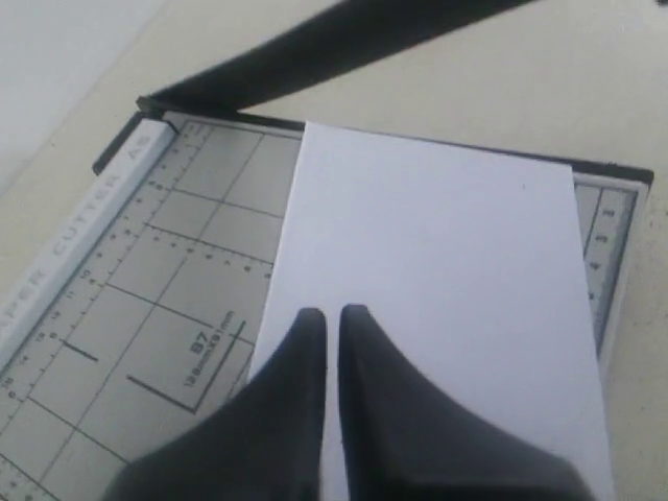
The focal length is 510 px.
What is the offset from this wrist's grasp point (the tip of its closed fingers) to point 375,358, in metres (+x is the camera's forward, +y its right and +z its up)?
(-0.030, 0.006, 0.009)

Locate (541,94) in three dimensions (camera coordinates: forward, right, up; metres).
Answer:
(0.245, 0.099, 0.063)

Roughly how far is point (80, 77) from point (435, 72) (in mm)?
258

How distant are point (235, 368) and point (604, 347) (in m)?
0.115

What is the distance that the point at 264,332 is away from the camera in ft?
0.597

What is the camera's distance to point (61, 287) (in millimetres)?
224

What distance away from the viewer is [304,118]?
288mm

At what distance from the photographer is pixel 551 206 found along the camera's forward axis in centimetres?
17.0

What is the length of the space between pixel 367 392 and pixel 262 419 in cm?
1.7

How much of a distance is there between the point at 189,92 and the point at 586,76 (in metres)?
0.191

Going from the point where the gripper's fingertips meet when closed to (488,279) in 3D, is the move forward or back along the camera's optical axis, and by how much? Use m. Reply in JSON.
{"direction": "forward", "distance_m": 0.043}

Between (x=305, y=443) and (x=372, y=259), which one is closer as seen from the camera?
(x=305, y=443)

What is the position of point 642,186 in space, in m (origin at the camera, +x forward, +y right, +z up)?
(0.167, 0.100, 0.013)

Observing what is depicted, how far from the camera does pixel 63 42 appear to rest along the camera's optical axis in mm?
357

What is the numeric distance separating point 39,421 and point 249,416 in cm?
15.9

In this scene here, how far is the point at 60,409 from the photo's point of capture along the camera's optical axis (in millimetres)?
189

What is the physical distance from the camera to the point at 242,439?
0.063m

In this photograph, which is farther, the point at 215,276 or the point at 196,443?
the point at 215,276

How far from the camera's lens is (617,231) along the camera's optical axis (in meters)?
0.159

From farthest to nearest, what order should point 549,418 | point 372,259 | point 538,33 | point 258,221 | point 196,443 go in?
point 538,33 > point 258,221 > point 372,259 > point 549,418 > point 196,443

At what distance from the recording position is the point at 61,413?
0.617 feet

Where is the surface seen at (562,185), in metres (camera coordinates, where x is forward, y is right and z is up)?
(0.173, 0.077, 0.014)

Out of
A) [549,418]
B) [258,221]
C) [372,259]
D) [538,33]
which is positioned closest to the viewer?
[549,418]

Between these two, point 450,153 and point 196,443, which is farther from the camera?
point 450,153

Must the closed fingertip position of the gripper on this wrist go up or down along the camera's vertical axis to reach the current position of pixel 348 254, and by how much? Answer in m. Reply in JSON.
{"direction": "up", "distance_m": 0.022}

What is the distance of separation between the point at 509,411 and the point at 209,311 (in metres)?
0.111

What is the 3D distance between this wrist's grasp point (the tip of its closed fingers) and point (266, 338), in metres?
0.066
